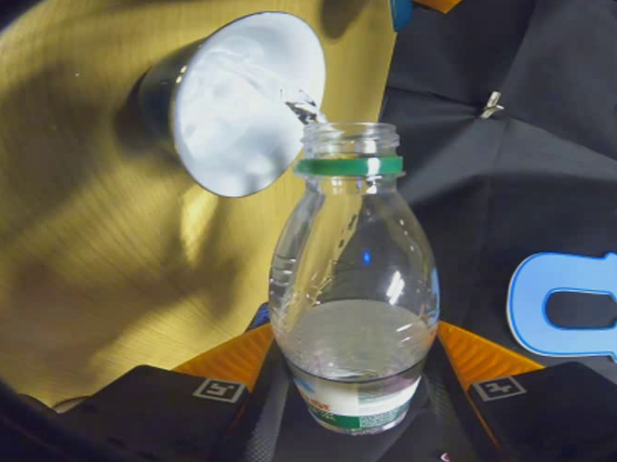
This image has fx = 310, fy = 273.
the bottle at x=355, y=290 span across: 2.3 in
